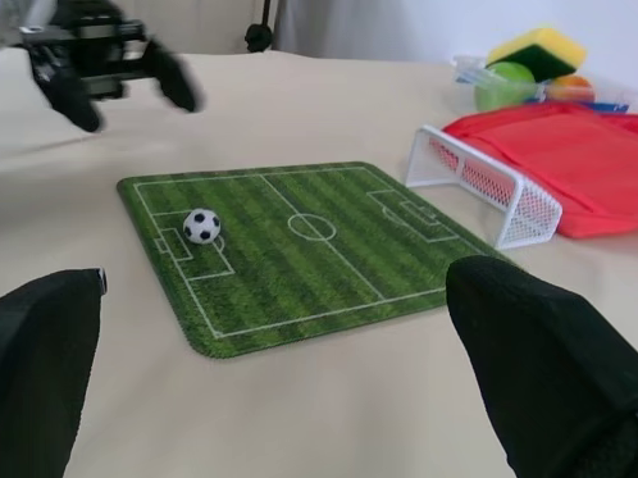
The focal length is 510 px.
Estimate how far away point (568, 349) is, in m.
0.066
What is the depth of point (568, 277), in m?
0.346
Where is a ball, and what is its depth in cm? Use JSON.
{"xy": [201, 227], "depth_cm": 31.5}
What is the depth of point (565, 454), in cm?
6.7
